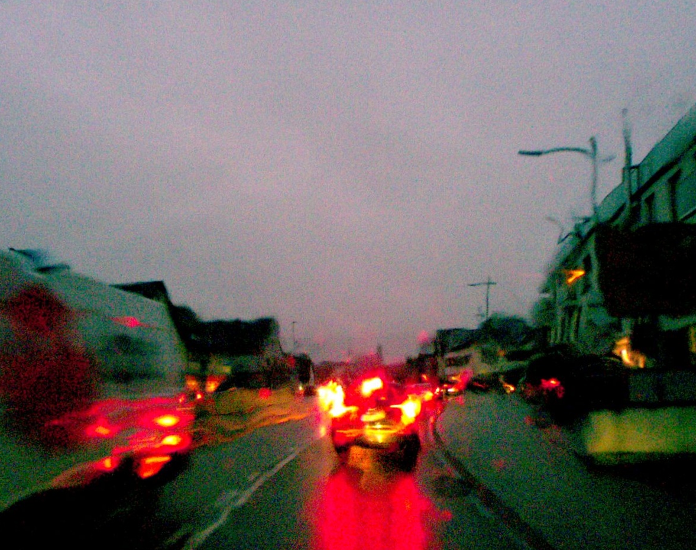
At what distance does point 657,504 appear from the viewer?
6075 millimetres

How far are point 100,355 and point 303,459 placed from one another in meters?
6.79

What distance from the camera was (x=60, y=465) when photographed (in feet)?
13.7

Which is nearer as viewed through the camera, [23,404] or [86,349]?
[23,404]

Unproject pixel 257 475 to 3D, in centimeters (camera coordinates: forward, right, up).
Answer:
(904, -149, -326)

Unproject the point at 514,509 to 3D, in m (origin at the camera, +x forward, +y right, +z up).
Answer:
(6.46, 1.98, -2.73)

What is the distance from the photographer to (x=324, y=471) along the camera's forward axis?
9472mm

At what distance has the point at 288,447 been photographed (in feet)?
44.0

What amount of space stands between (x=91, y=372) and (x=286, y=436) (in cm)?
1246

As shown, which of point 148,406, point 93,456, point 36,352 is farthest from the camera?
point 148,406

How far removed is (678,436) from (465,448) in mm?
4528

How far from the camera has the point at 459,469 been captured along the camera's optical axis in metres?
9.67

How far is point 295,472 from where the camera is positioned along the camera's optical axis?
960 cm

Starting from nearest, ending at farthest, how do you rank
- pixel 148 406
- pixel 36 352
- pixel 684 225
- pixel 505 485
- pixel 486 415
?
pixel 36 352 < pixel 148 406 < pixel 505 485 < pixel 684 225 < pixel 486 415

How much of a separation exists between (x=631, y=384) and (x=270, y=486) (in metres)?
13.1

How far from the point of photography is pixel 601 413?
30.1 feet

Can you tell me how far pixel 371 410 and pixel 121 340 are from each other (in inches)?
251

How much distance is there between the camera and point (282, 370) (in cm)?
5859

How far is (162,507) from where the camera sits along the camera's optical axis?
6154mm

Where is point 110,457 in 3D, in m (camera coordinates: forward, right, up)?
(5.03, -2.18, -1.65)

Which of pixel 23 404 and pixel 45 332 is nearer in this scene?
pixel 23 404

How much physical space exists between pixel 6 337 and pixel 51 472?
1028mm

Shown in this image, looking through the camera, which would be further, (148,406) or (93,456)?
(148,406)
